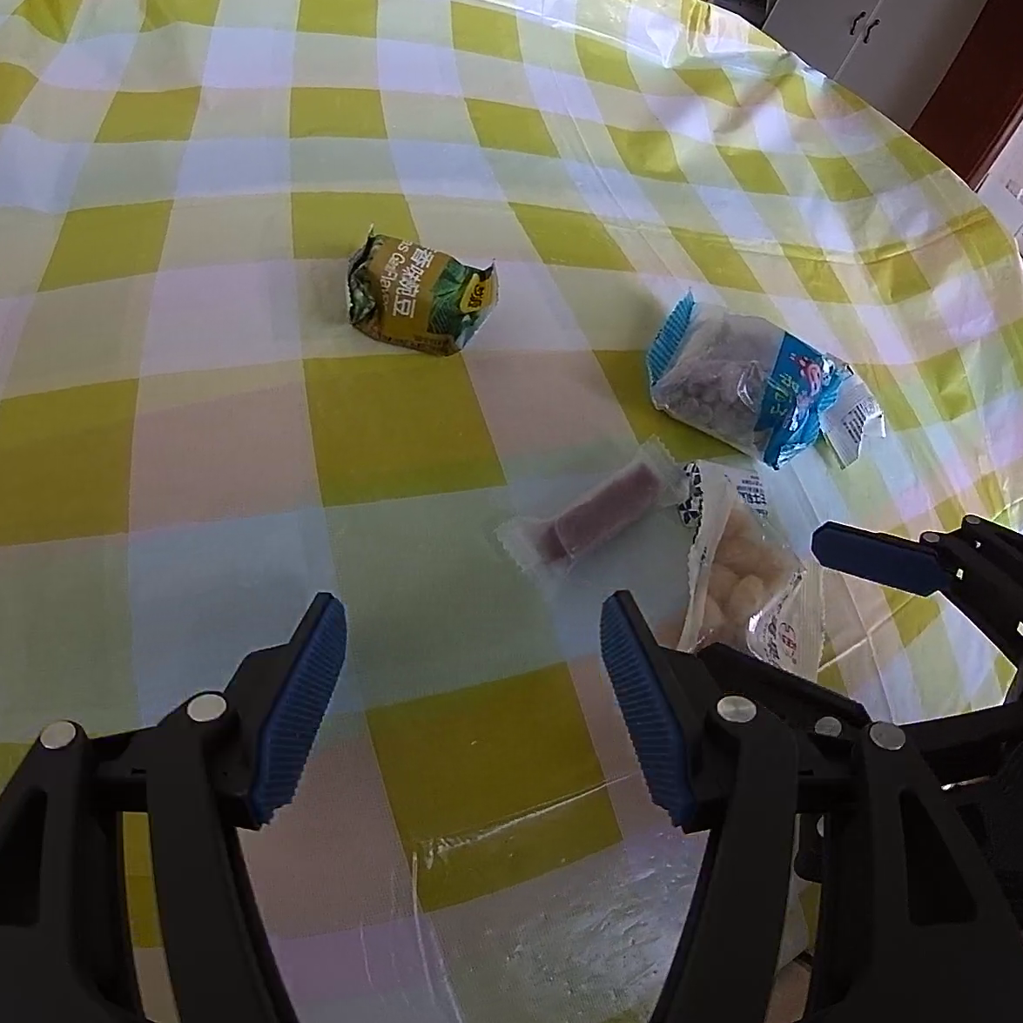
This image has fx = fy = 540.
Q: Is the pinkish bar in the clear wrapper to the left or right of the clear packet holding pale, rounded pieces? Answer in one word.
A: Left
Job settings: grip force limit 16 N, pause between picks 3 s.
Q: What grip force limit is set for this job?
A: 16 N
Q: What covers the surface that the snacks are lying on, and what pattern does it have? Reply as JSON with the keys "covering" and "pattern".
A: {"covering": "tablecloth", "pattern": "checkered"}
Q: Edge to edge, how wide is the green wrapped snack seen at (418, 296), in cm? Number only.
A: 5.0
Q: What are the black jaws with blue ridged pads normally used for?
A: They are used to grip and pick up objects.
